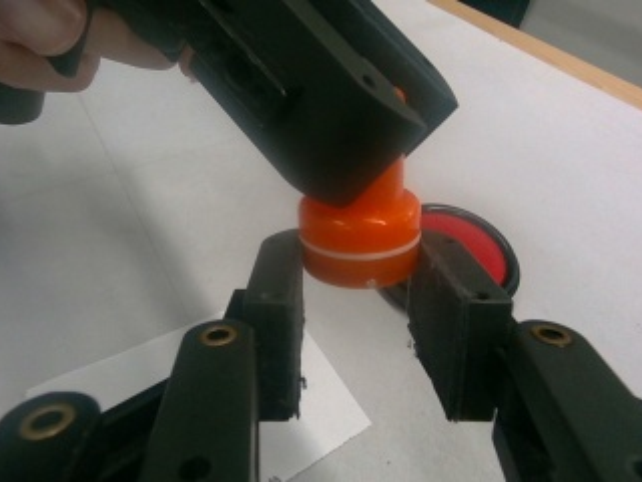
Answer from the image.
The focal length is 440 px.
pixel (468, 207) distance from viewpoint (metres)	0.253
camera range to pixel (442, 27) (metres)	0.448
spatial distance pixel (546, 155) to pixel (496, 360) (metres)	0.271
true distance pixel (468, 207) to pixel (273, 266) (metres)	0.198
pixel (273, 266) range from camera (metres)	0.081
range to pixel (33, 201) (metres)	0.226
